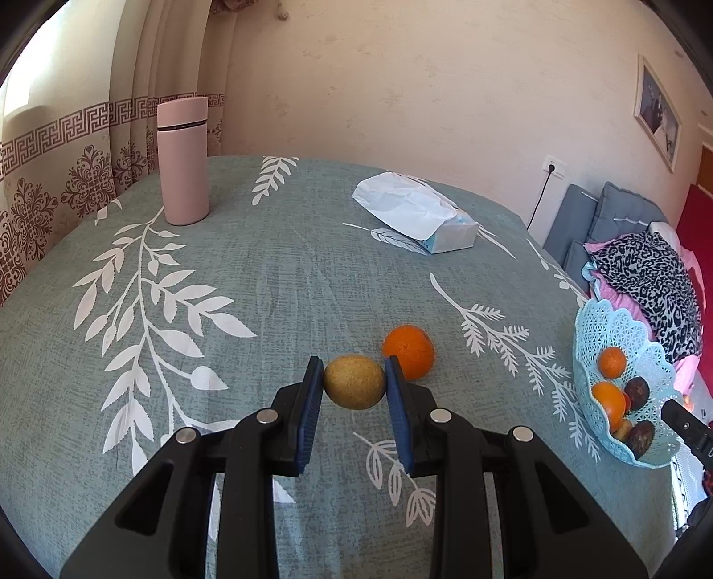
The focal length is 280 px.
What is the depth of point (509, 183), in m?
1.074
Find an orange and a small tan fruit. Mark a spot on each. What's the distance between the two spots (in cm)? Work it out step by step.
Orange: pixel (407, 342), depth: about 17.6 cm
Small tan fruit: pixel (355, 382), depth: about 11.0 cm
Gap in the image plane: about 3.5 cm
Depth gap = 17.6 - 11.0 = 6.6 cm
Distance = sqrt(gap in the image plane^2 + depth gap^2) = sqrt(3.5^2 + 6.6^2) = 7.5 cm
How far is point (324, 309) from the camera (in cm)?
23.0
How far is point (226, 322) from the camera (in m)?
0.196
